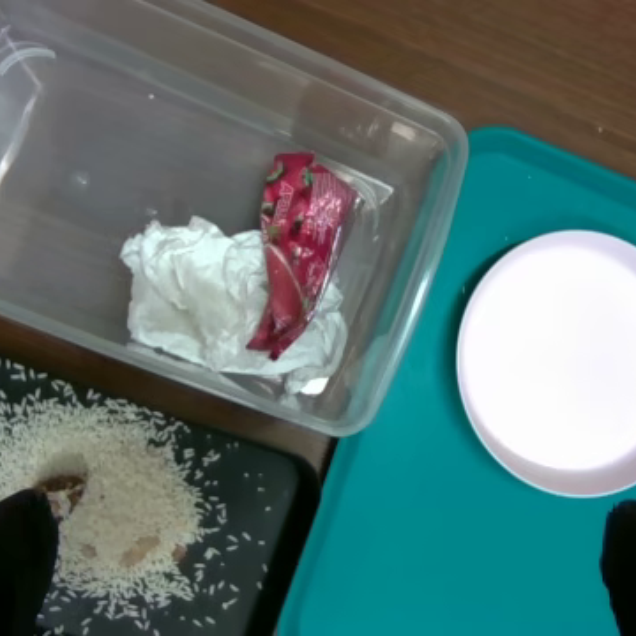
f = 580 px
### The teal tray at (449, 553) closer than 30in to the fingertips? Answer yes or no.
Yes.

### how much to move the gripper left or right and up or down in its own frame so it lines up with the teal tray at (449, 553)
3.2in right and 9.8in down.

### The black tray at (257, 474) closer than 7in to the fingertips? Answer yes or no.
No.

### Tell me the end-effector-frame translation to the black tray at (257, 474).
2.0in left, 7.5in down and 9.0in forward.

